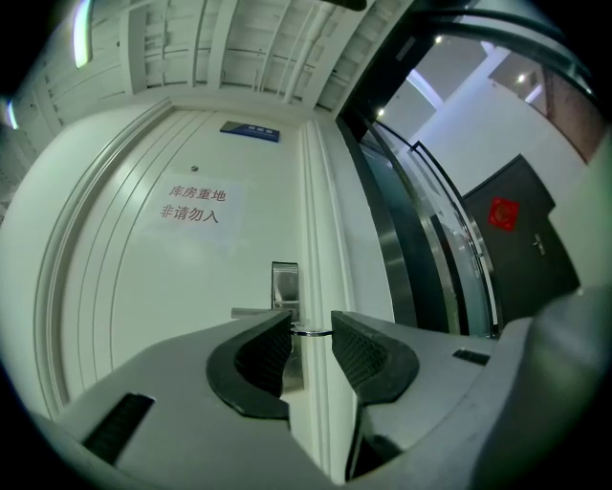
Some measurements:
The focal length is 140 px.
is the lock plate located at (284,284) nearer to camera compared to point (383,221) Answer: Yes
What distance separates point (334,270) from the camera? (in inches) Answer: I'd say 15in.
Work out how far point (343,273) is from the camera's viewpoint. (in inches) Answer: Approximately 15in.
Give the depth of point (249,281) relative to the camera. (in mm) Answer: The camera is 333mm from point (249,281).
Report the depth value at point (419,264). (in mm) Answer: It's 385mm away.
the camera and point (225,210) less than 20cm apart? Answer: No
